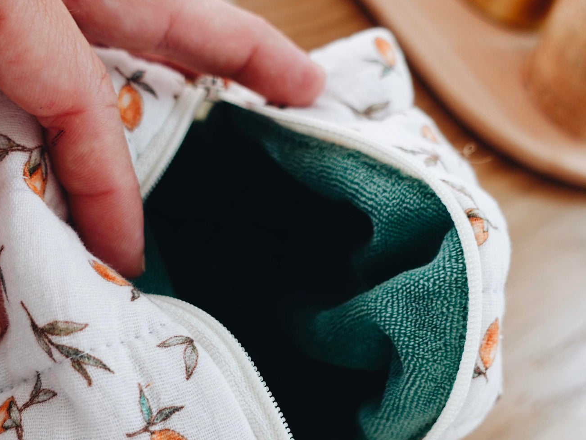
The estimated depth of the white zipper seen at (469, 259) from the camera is 18.7 cm.
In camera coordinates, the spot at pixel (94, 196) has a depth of 19.2 cm.
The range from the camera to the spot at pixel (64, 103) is 17.3 cm.
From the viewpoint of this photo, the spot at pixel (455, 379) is 18.9 cm away.
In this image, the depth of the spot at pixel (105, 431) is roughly 17.1 cm.
